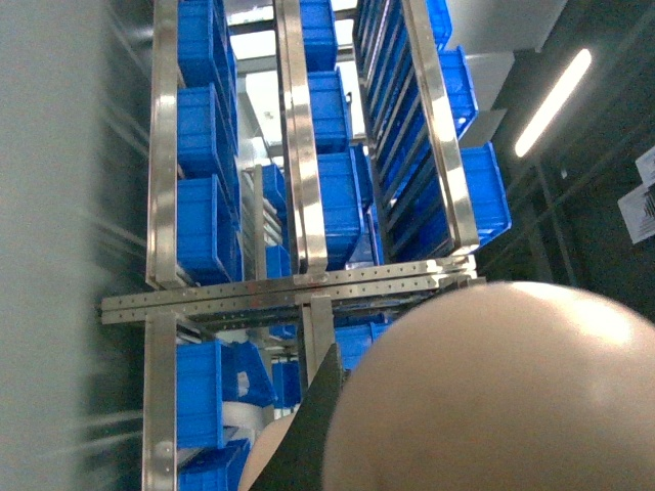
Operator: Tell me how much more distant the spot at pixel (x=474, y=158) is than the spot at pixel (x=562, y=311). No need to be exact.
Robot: Approx. 1.6 meters.
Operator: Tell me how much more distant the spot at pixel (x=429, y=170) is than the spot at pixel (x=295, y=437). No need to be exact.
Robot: Approx. 1.6 meters.
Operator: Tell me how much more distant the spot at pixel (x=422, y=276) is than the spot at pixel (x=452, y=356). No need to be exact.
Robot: Approx. 1.5 meters.
